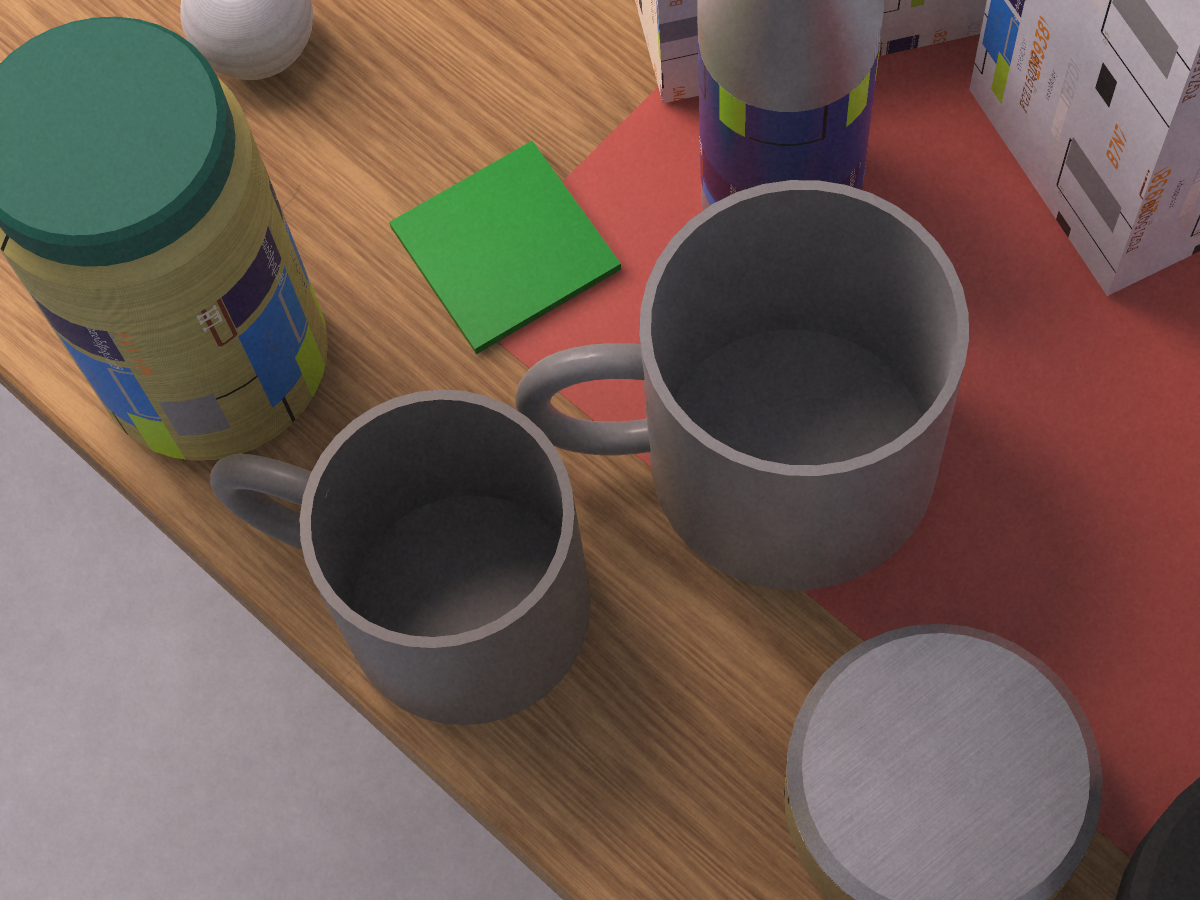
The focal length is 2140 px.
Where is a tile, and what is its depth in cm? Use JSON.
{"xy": [505, 246], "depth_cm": 68.0}
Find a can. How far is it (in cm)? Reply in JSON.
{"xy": [941, 771], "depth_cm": 57.7}
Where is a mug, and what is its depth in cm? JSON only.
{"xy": [784, 377], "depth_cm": 65.7}
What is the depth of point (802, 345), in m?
0.661
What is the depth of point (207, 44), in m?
0.685
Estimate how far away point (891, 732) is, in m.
0.581
